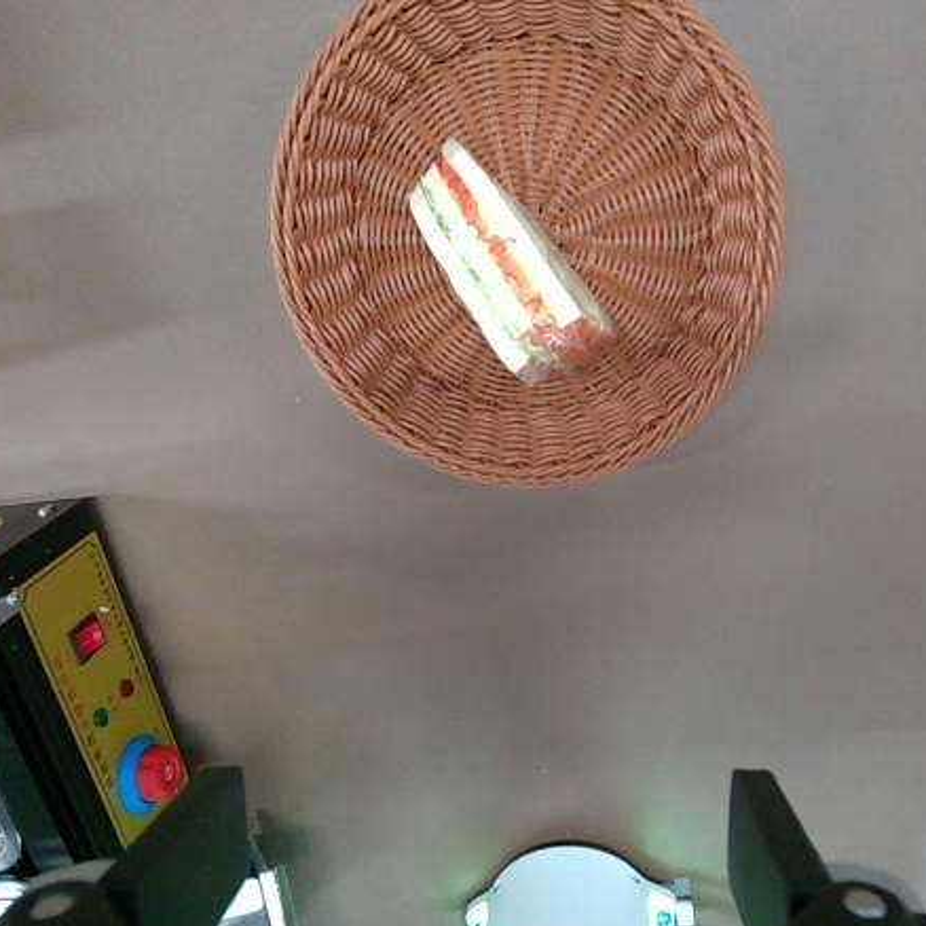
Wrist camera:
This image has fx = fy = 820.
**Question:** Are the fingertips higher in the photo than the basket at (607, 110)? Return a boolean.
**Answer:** false

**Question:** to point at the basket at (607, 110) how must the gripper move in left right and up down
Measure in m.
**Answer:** 0.04 metres to the right, then 0.23 metres up

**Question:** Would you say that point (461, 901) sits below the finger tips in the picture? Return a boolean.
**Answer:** true

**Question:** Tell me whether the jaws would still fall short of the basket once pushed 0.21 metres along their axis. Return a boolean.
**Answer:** true

